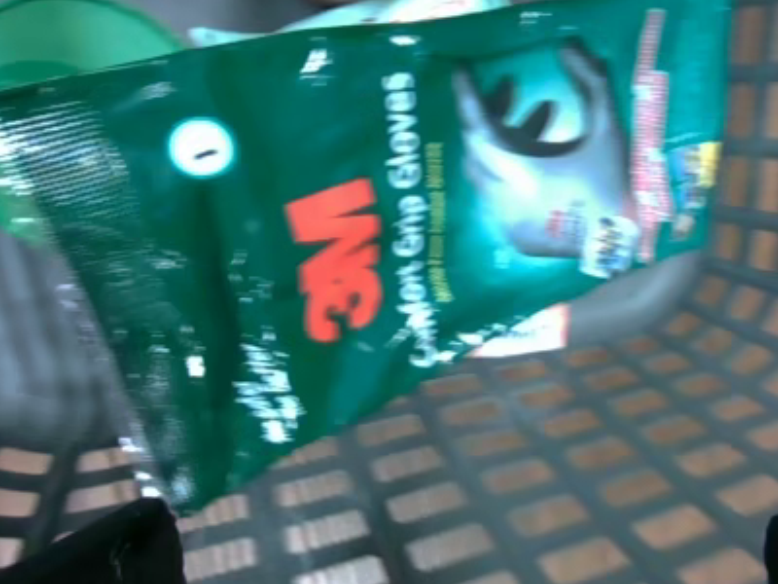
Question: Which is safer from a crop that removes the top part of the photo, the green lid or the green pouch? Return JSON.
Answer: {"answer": "the green pouch"}

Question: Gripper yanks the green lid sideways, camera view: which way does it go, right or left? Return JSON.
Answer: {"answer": "right"}

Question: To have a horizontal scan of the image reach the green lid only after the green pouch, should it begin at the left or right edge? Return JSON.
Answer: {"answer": "right"}

